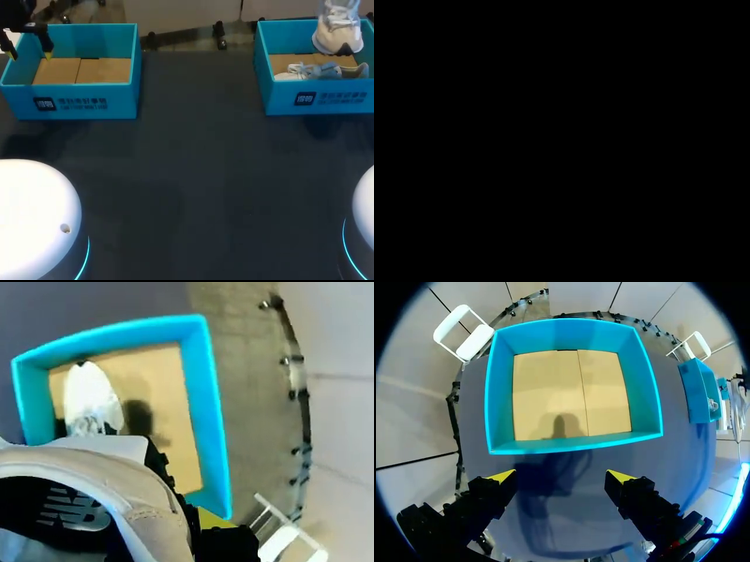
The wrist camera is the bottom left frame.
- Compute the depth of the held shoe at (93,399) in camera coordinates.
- 11.6 in
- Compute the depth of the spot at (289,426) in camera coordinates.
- 61.0 in
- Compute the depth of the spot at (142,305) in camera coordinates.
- 14.5 in
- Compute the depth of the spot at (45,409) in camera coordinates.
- 11.7 in
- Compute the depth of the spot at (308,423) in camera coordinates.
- 62.0 in
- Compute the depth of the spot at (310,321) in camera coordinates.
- 44.0 in
